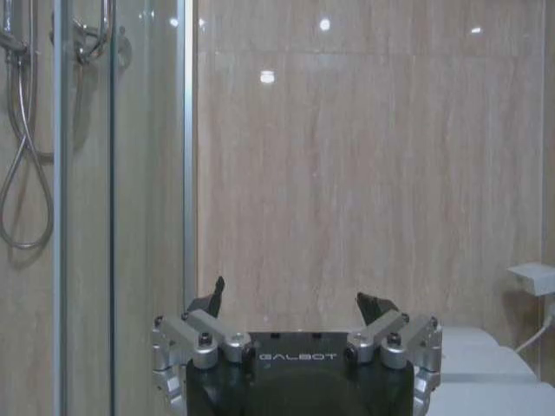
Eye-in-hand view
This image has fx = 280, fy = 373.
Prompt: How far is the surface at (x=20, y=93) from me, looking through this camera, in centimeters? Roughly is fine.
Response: The camera is 76cm from the surface at (x=20, y=93).

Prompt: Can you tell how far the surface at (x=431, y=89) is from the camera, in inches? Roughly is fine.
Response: Maybe 33in.

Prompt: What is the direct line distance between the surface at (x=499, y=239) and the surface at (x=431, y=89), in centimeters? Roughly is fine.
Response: 39cm

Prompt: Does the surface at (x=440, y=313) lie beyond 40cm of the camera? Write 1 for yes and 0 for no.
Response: 1

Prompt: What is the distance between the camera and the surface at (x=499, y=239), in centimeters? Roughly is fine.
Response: It's roughly 82cm from the lens.

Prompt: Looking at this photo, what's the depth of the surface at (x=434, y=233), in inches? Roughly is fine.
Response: Maybe 32in.

